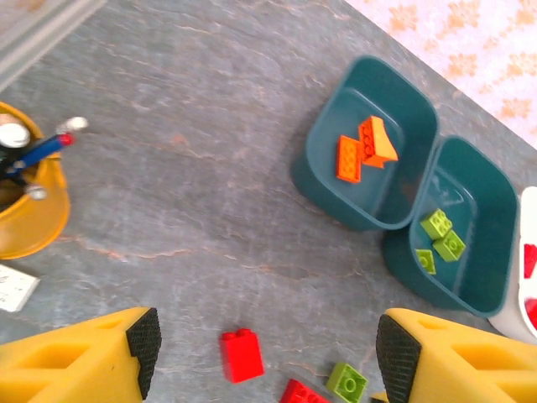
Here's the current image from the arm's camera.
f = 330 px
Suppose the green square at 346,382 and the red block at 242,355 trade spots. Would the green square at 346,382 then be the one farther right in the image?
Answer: no
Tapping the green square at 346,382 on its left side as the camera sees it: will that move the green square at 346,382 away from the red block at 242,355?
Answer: yes
